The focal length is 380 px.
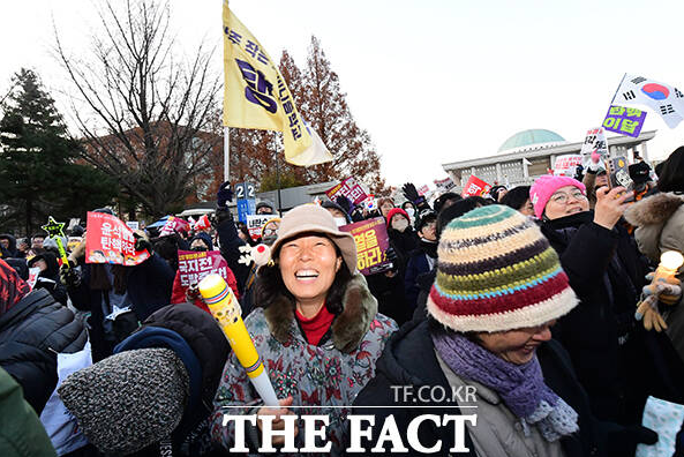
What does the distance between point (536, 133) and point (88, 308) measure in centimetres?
5307

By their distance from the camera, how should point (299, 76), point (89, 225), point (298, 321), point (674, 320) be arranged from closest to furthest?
1. point (298, 321)
2. point (674, 320)
3. point (89, 225)
4. point (299, 76)

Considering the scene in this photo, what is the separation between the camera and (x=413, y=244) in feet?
18.1

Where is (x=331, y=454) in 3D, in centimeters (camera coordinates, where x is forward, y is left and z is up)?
(167, 5, -99)

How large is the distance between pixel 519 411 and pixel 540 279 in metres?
0.43

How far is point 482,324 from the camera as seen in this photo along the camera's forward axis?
122 cm

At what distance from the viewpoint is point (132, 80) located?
1636cm

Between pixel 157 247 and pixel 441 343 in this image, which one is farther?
pixel 157 247

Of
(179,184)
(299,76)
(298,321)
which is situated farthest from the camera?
(299,76)

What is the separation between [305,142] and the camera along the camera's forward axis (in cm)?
644

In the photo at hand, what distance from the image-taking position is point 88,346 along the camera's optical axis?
2.10 m

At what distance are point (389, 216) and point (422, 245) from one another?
4.87 feet

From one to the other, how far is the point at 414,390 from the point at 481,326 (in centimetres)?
30

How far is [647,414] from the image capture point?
153 centimetres

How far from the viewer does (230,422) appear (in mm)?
1533

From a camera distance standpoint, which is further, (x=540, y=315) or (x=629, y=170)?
(x=629, y=170)

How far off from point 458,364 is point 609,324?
144 cm

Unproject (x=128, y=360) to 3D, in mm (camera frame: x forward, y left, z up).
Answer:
(1309, 727, -450)

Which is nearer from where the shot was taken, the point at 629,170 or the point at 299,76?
the point at 629,170

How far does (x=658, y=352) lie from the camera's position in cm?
222

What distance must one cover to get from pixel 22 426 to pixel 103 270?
4.40 metres

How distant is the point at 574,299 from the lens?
1295mm

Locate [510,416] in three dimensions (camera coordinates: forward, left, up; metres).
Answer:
(1.27, -0.57, -0.63)
